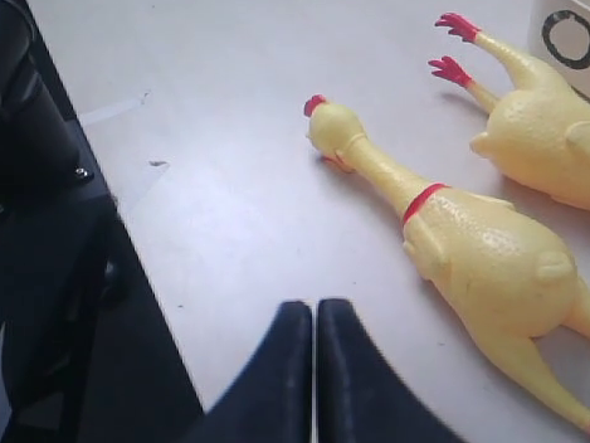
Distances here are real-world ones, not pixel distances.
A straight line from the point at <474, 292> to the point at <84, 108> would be 441 mm long.
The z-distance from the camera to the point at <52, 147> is 515 mm.
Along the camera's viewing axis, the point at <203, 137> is 598 mm out.
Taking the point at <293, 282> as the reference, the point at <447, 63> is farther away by 100 mm.
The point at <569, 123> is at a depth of 453 mm.
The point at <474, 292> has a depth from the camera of 405 mm.
